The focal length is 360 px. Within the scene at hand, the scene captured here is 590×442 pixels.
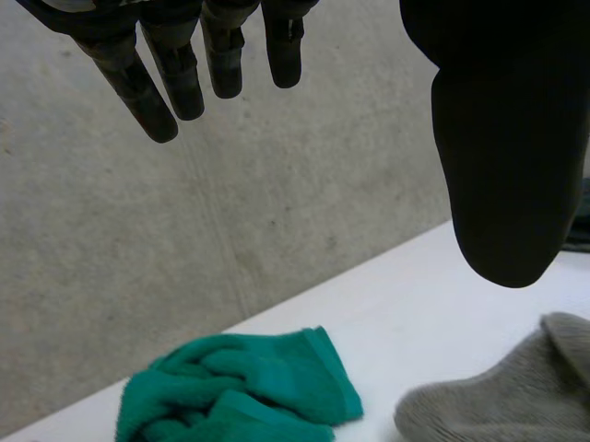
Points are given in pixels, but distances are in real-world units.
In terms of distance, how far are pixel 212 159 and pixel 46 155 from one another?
0.782 feet

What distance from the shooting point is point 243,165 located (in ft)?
2.124

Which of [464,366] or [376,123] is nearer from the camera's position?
[464,366]

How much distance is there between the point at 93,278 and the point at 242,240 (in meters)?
0.244

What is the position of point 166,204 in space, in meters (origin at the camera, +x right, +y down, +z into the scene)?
(-0.211, -0.031, 0.588)

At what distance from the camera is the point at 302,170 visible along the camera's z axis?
70.4 centimetres

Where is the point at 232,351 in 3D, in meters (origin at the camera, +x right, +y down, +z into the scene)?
(-0.077, 0.156, 0.443)

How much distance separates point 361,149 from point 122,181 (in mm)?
469

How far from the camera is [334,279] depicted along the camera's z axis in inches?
29.15

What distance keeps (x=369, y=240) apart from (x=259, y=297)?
0.901 feet

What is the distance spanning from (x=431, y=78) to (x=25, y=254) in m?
0.883

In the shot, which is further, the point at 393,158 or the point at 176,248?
the point at 393,158

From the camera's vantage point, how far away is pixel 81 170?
0.528m

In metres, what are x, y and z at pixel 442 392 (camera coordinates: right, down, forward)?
(0.124, 0.144, 0.305)

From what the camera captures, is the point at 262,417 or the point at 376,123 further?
the point at 376,123

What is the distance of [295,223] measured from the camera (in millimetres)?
703

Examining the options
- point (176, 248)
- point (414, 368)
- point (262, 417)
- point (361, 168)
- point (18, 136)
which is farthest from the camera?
point (361, 168)

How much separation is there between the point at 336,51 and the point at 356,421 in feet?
2.162

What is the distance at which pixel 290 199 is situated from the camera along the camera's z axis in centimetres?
69.6

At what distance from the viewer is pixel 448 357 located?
1.349 feet

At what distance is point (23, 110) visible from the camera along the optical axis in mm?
492

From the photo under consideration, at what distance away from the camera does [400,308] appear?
0.550 metres

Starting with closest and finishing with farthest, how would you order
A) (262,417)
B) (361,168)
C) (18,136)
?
1. (262,417)
2. (18,136)
3. (361,168)
